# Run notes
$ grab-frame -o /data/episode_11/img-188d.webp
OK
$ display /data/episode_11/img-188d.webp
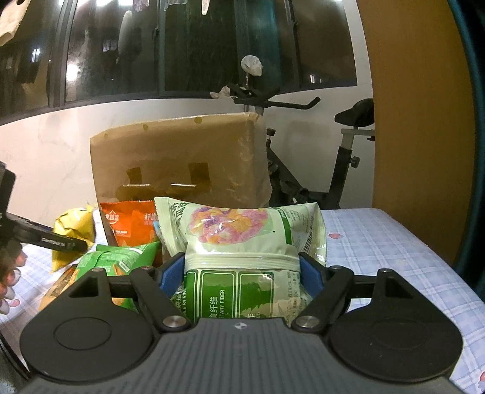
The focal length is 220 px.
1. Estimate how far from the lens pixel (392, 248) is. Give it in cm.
33.3 centimeters
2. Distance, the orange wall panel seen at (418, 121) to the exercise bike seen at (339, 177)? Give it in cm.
56.8 centimeters
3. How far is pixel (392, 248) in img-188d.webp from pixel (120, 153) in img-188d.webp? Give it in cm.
48.8 centimeters
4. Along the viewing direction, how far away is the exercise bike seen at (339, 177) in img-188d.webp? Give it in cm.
99.0 centimeters
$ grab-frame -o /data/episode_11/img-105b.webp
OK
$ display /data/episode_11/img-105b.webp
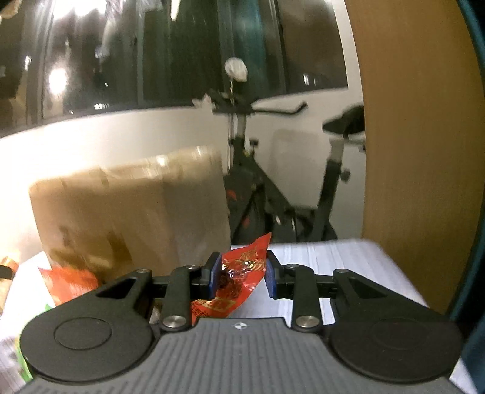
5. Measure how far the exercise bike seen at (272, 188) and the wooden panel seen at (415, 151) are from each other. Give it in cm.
81.9 centimeters
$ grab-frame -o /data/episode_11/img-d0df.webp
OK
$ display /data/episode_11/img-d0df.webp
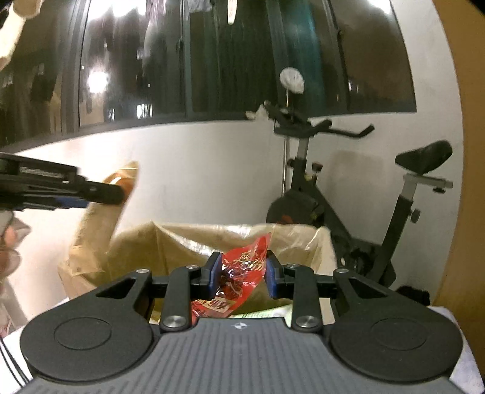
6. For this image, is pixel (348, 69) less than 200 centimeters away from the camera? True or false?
true
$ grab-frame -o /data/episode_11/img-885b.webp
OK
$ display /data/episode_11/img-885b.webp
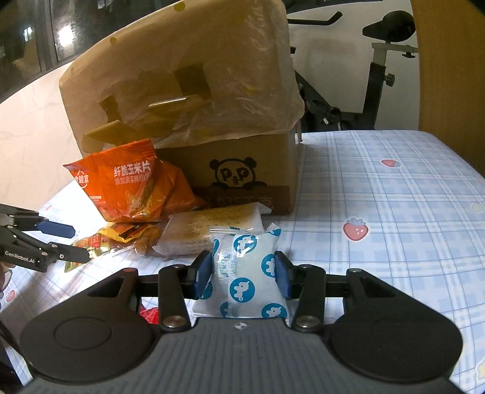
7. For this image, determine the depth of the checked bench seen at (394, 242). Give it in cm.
16.5 centimeters
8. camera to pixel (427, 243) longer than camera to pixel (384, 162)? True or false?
false
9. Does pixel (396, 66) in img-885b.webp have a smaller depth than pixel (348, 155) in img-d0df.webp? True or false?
true
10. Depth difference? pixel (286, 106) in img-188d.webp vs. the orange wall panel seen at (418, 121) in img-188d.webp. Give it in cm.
91.5 centimeters
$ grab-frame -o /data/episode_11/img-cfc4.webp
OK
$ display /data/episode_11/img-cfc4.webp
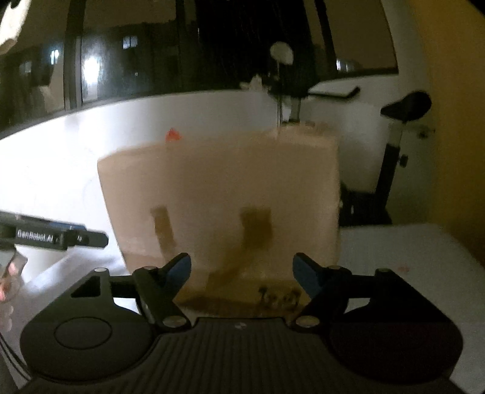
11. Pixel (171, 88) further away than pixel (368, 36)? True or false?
true
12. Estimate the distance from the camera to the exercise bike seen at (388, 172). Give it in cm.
80.4 centimeters
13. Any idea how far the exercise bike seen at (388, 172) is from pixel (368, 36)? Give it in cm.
81.6 centimeters
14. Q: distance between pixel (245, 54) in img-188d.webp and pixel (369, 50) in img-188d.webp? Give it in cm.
149.8 centimeters
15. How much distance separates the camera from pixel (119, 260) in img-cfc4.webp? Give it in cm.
44.9 centimeters
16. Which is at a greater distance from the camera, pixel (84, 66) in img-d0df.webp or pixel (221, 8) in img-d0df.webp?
pixel (221, 8) in img-d0df.webp
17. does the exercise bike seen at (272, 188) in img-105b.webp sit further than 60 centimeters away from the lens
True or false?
true
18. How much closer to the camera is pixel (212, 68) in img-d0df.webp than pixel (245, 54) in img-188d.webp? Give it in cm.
35.2 centimeters
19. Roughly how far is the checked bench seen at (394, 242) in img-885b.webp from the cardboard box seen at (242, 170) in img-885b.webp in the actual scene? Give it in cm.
15.6 centimeters
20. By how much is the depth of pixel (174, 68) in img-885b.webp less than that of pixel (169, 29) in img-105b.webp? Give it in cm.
112.9 centimeters
